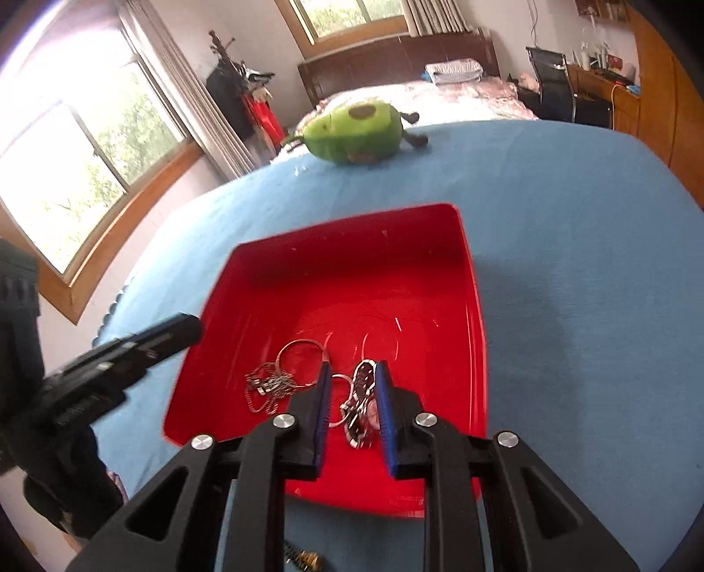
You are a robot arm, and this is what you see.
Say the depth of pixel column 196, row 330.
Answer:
about 0.144 m
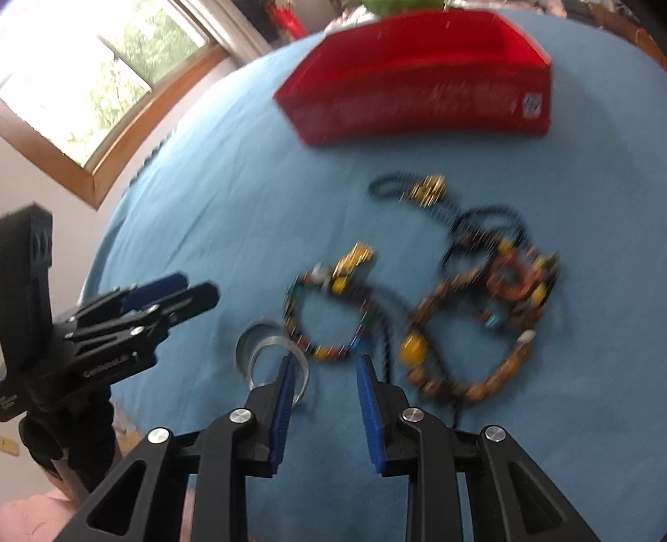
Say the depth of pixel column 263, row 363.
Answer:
about 0.183 m
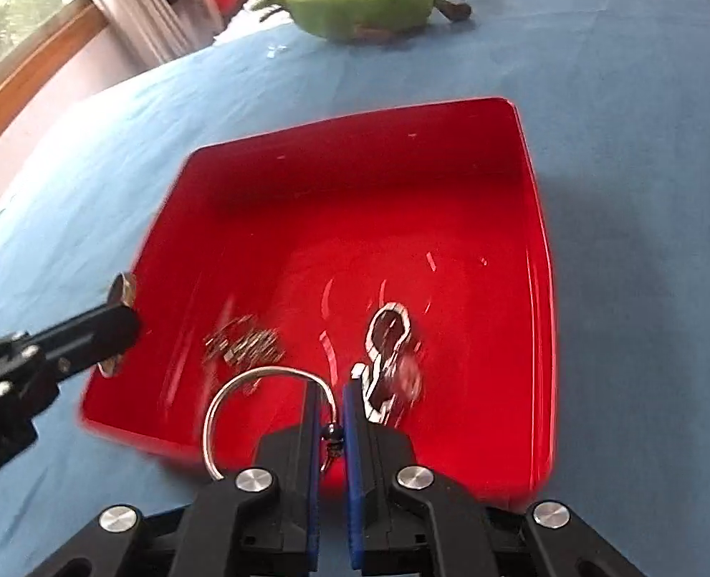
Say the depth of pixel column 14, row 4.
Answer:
about 1.140 m
